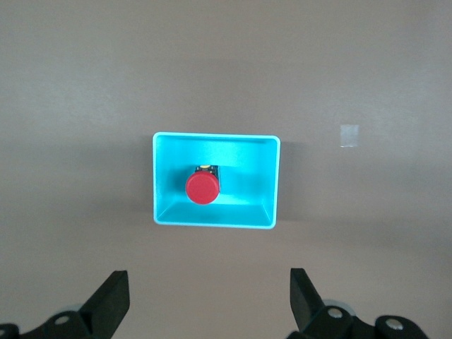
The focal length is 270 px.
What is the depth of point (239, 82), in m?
0.365
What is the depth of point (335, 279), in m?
0.400
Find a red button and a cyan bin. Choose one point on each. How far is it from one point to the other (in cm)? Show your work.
Red button: at (201, 188), depth: about 30.8 cm
Cyan bin: at (216, 135), depth: about 30.8 cm
Gap across the image: about 6.1 cm
Depth gap = 30.8 - 30.8 = 0.0 cm
Distance = sqrt(gap across the image^2 + depth gap^2) = sqrt(6.1^2 + 0.0^2) = 6.1 cm
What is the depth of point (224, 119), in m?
0.373
